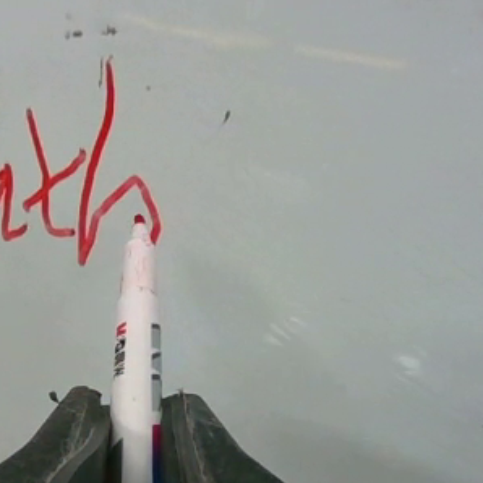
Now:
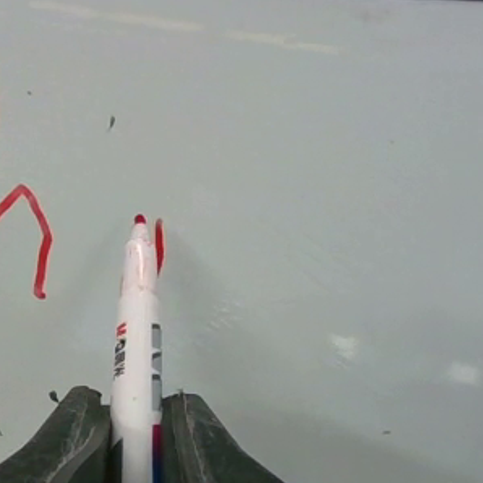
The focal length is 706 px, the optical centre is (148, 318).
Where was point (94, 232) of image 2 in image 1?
[202, 222]
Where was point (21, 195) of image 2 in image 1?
[134, 185]
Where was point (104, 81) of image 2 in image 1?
[220, 77]
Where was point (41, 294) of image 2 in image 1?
hidden
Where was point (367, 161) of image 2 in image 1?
[478, 155]
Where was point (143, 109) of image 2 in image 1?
[257, 104]
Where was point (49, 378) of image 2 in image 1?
hidden
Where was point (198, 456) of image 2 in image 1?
on the gripper
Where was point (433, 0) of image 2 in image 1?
out of view
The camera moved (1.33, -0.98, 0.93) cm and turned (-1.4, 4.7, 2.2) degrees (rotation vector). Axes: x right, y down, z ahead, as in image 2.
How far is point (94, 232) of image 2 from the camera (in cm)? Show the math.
Match in image 1: (202, 222)
Lens distortion: small
With the camera's turn undone = (202, 222) rotated by (1.4, -4.7, -2.2) degrees = (140, 204)
Parallax in x = 140 - 94 = 46 px
Pixels from centre = 140 - 148 = -8 px
Depth = (focal length * move right - pixels from centre * move ahead) / parallax = (706 * 1.33 - (-8) * 0.93) / 46 = (938.98 - (-7.44)) / 46 = 946.42 / 46 = 20.6 cm
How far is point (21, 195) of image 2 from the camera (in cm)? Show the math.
Match in image 1: (134, 185)
Lens distortion: small
With the camera's turn undone = (134, 185) rotated by (1.4, -4.7, -2.2) degrees = (70, 168)
Parallax in x = 70 - 21 = 49 px
Pixels from centre = 70 - 148 = -78 px
Depth = (focal length * move right - pixels from centre * move ahead) / parallax = (706 * 1.33 - (-78) * 0.93) / 49 = (938.98 - (-72.54)) / 49 = 1011.52 / 49 = 20.6 cm
